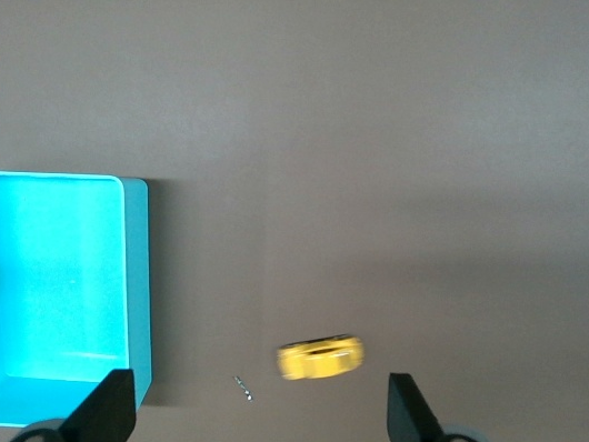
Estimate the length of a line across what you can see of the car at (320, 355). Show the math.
Real span ≈ 5.2 cm
Edge pixels: (318, 340), (324, 378)
Apparent span = √((324 − 318)² + (378 − 340)²) = 38 px
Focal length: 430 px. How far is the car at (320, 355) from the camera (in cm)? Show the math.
Distance = focal length × real span ÷ apparent span = 430 × 5.2 ÷ 38 = 58.8 cm
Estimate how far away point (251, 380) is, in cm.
62.8
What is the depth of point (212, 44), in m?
0.545
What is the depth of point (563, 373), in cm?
60.7
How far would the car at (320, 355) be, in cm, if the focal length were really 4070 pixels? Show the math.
Distance = focal length × real span ÷ apparent span = 4070 × 5.2 ÷ 38 = 556.9 cm
